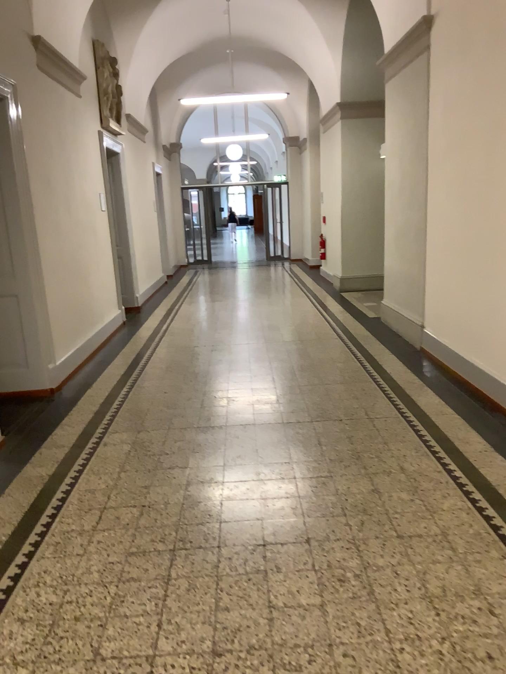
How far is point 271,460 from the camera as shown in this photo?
10.9ft

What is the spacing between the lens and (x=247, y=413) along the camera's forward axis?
4.10 m

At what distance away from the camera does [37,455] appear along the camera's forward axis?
3.52 m

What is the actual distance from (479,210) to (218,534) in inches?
120

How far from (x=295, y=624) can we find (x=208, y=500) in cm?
98

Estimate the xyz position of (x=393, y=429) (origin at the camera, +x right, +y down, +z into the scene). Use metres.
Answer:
(0.91, 0.62, 3.68)

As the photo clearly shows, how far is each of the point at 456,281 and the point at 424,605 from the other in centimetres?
302

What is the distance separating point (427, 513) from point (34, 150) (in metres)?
4.14

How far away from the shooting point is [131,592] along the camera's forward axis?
221cm

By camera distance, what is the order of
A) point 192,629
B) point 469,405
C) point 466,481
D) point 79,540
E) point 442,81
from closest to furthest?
point 192,629, point 79,540, point 466,481, point 469,405, point 442,81

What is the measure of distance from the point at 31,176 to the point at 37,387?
68.3 inches

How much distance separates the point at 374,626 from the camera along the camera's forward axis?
1979 mm

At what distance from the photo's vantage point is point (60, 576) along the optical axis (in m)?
2.33

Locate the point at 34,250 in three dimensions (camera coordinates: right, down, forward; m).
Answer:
(-1.76, -0.68, 4.50)

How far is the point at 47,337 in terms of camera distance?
475 cm

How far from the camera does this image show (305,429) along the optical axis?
3764 mm

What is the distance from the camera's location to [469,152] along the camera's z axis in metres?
4.18

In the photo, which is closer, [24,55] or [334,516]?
[334,516]

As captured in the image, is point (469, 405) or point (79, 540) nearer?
point (79, 540)

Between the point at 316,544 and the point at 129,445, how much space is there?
1.60m

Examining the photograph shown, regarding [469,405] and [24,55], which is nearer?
[469,405]

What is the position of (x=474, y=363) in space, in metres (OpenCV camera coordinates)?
(1.73, 0.22, 4.41)

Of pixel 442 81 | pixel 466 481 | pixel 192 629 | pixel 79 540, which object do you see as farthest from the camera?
pixel 442 81
